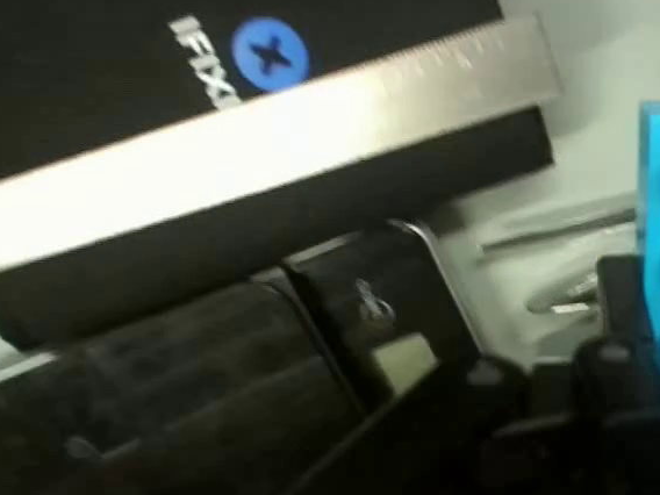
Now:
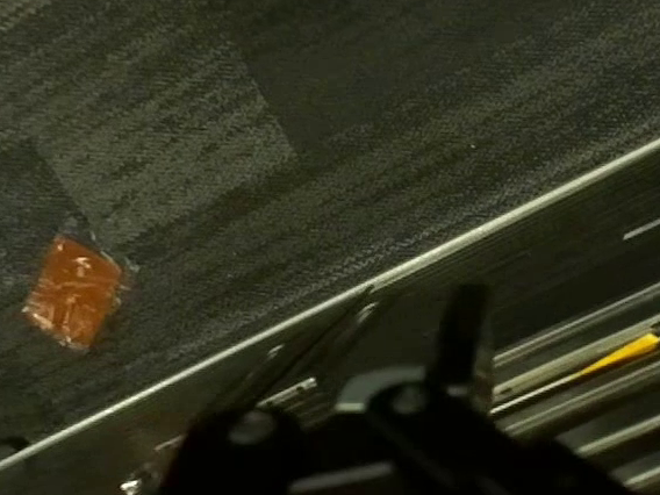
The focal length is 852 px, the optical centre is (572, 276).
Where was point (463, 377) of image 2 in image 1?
on the gripper
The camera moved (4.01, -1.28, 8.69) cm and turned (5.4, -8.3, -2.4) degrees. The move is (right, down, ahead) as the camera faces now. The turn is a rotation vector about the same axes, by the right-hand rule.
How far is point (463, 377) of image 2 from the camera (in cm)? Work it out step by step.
Same point in image 1: it moves with the camera, so can't triangulate
Estimated depth ≈ 12.5 cm
